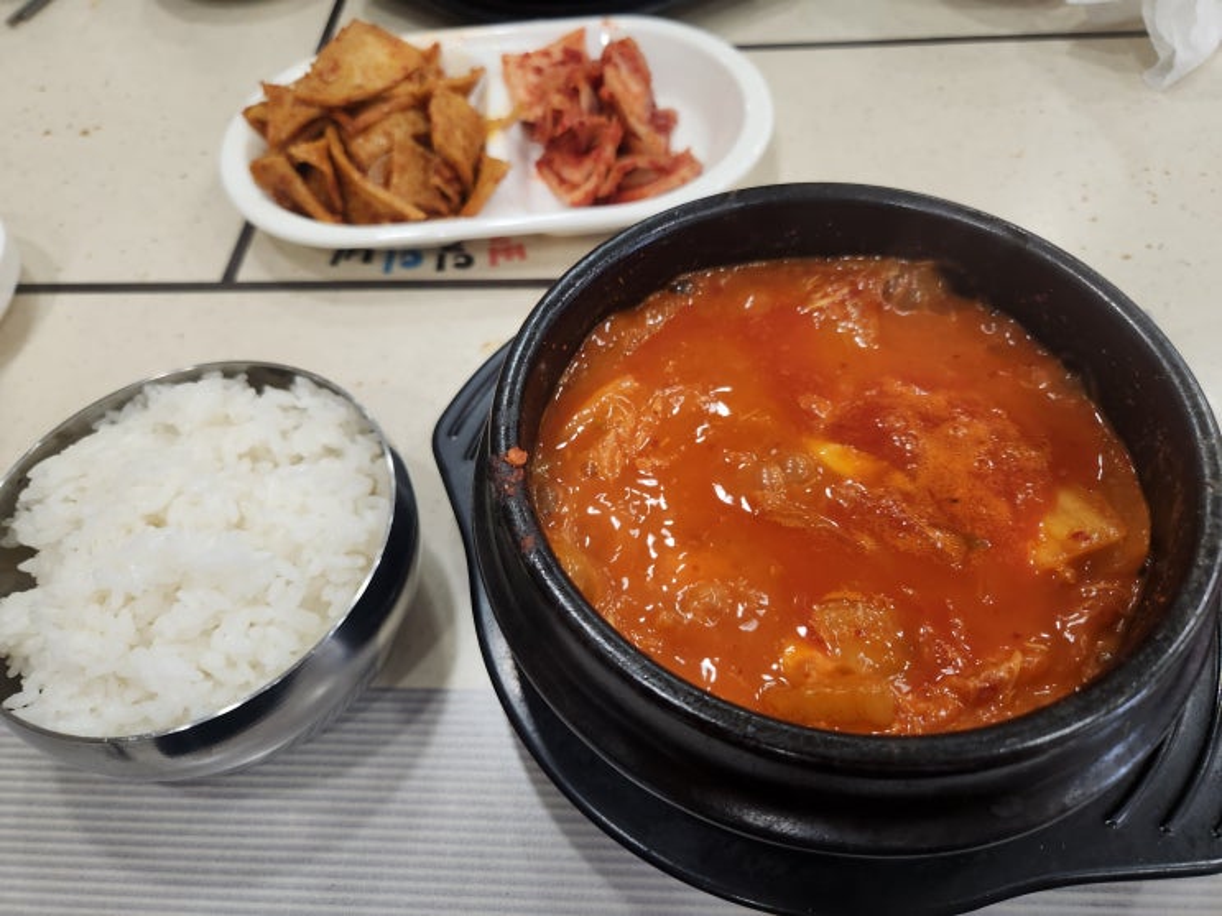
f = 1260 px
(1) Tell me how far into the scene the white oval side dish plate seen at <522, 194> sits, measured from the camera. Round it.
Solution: Around 40 cm.
